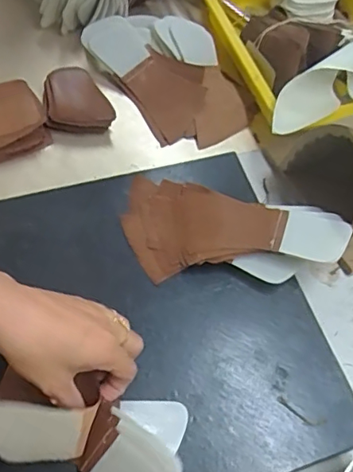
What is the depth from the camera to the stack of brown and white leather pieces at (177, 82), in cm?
58.8
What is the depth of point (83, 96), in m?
0.560
